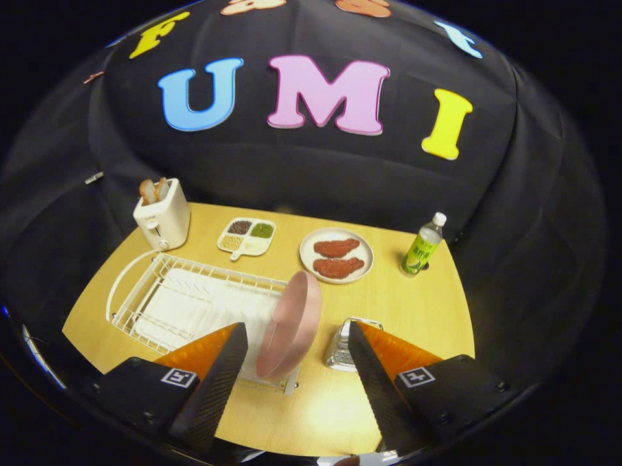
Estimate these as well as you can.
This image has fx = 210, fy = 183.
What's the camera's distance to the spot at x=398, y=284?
50.3 cm
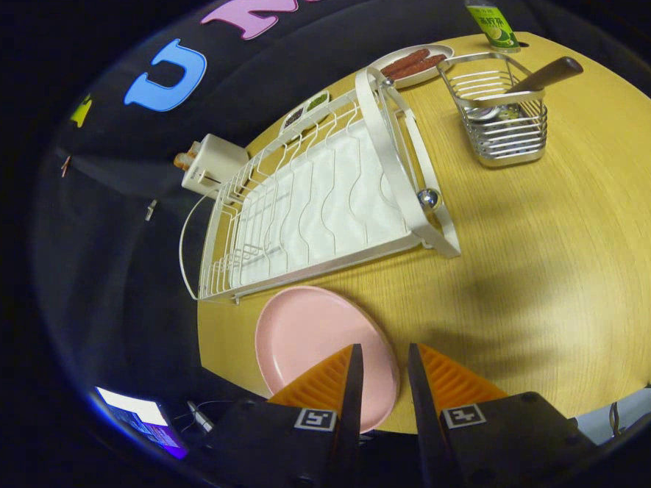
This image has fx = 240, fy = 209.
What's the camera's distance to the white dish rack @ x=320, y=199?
33.1 cm
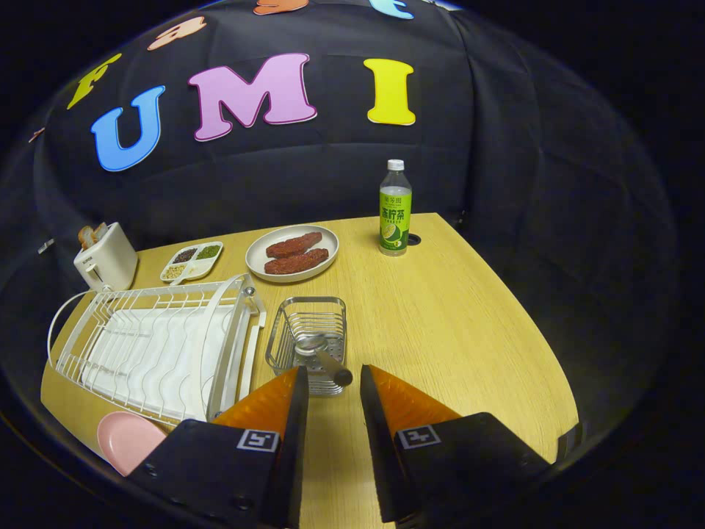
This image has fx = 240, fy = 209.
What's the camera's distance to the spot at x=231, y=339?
23.4 cm
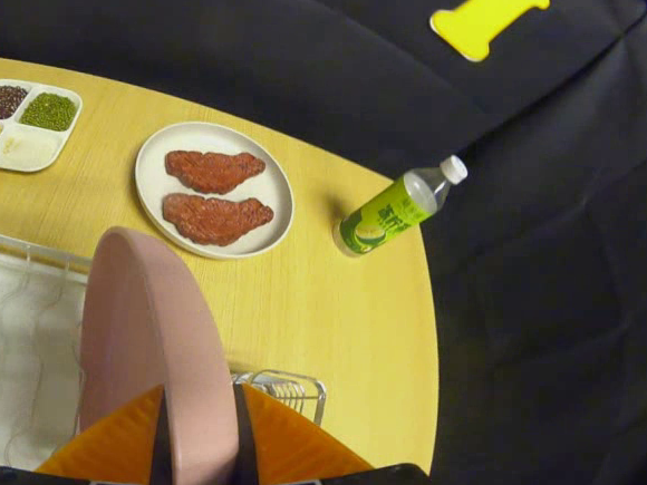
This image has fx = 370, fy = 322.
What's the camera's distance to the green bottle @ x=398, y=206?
42.9 cm
